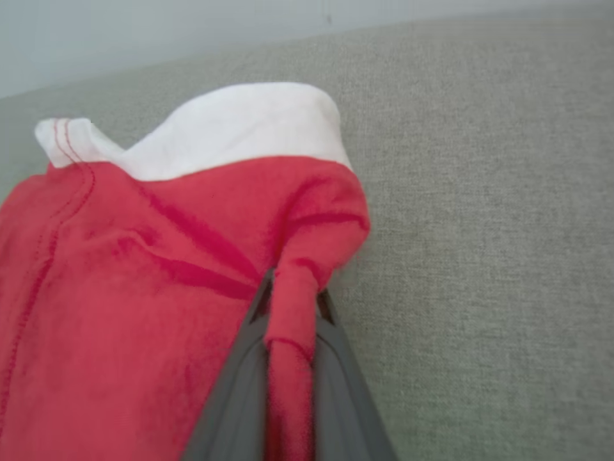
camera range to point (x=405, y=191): 14.3 centimeters
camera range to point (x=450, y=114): 15.9 centimeters
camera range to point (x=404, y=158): 15.1 centimeters
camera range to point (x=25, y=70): 51.1 centimeters
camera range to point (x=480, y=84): 16.6 centimeters
